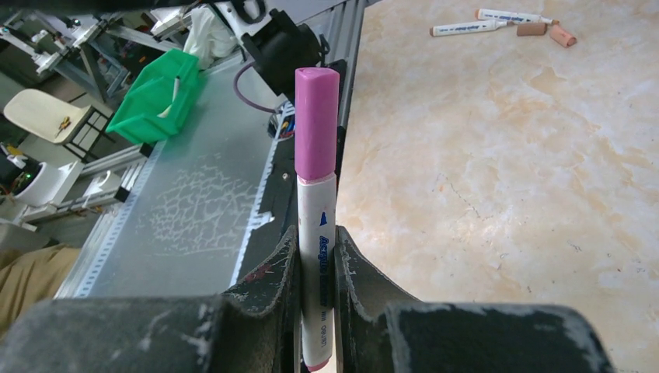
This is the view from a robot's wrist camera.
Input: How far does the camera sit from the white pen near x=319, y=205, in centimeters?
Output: Maybe 10 cm.
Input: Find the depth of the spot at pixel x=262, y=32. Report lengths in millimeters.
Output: The spot at pixel x=262, y=32 sits about 411 mm away.
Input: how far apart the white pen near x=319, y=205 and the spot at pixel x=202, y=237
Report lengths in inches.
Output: Roughly 18 in.
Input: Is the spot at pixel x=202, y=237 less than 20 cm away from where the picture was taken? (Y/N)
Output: N
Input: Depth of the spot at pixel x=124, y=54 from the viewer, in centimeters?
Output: Its depth is about 314 cm.
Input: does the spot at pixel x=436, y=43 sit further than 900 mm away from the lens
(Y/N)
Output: N
